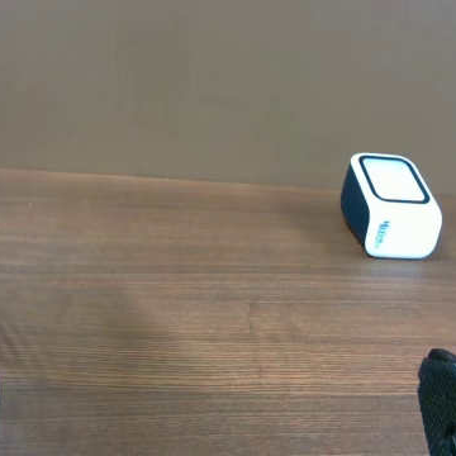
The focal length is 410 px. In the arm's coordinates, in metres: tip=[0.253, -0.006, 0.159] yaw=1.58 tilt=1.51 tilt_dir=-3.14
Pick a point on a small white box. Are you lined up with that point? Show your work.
Small white box: at (393, 215)
Where the gripper would land, going straight down: below the image
Offset right in the image ≈ 0.218 m
Offset up in the image ≈ 0.341 m
Image right, in the arm's axes = (cos(yaw), sin(yaw)) = (cos(1.58), sin(1.58)) = (-0.009, 1.000)
Image up, in the arm's axes = (-sin(yaw), cos(yaw)) = (-1.000, -0.009)
Move = offset right × image right + offset up × image up = 0.218 × (-0.009, 1.000) + 0.341 × (-1.000, -0.009) = (-0.343, 0.215) m
New position = tip + move = (0.253, -0.006) + (-0.343, 0.215) = (-0.090, 0.209) m
Length of the move = √((-0.343)² + 0.215²) = 0.405 m
Lined up (within 0.02 m)? 0.405 ≥ 0.02, so no
